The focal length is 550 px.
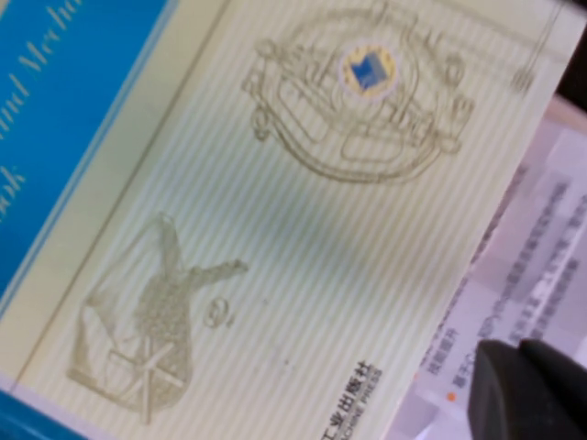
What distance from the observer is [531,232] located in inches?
7.09

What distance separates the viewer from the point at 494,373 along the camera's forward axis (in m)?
0.103

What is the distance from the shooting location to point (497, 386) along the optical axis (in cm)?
10.1

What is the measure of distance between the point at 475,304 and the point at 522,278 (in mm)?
17

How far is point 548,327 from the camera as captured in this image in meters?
0.175

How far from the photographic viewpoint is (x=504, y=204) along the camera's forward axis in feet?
0.599

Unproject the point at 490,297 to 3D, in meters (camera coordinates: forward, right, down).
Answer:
(0.179, 0.064, 0.021)

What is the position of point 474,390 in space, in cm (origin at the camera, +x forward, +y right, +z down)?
(11.8, 3.9, 3.3)

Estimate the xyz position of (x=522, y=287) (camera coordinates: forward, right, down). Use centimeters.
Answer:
(17.8, 7.4, 1.7)

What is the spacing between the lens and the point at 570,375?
0.098m

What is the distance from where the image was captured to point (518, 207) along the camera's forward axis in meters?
0.182

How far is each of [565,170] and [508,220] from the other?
0.024 metres

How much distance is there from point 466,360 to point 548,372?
0.080 meters

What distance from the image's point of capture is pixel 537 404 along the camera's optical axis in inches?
3.50

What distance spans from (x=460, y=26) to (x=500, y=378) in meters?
0.113

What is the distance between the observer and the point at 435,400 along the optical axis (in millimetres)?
176
